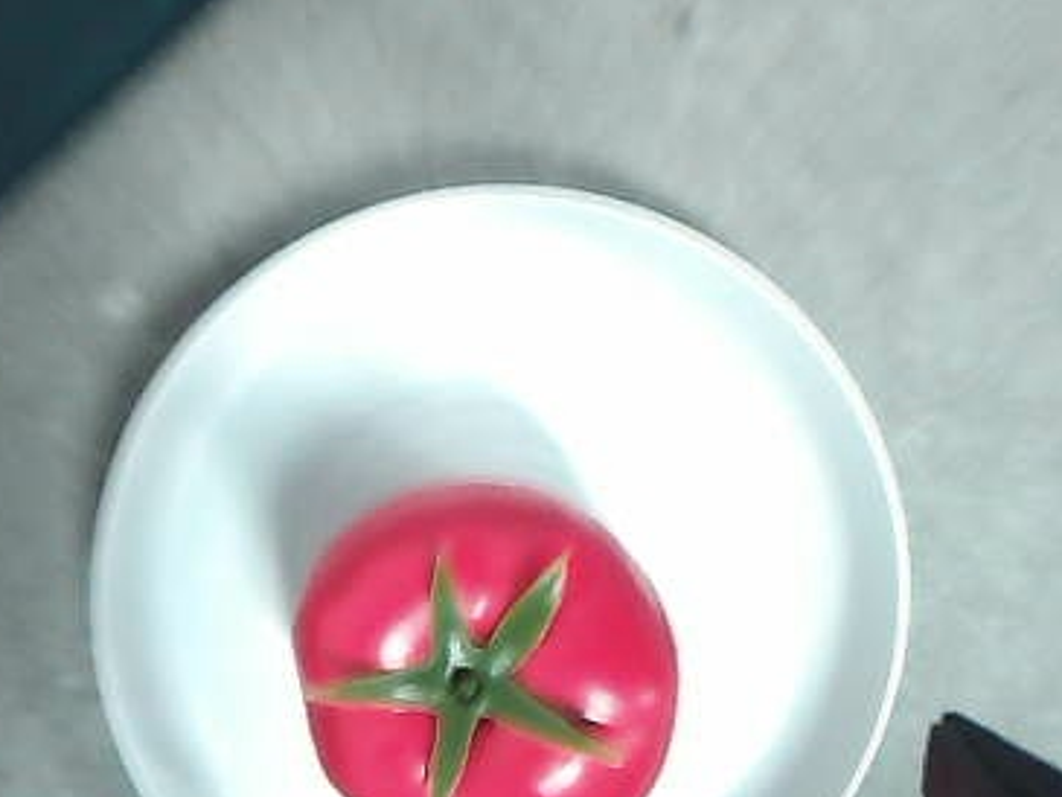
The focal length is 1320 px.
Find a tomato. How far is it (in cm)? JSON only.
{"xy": [484, 644], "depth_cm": 25.1}
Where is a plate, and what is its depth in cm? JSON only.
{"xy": [554, 338], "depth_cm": 30.6}
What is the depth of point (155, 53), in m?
0.300
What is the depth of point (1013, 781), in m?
0.106
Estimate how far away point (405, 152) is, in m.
0.305
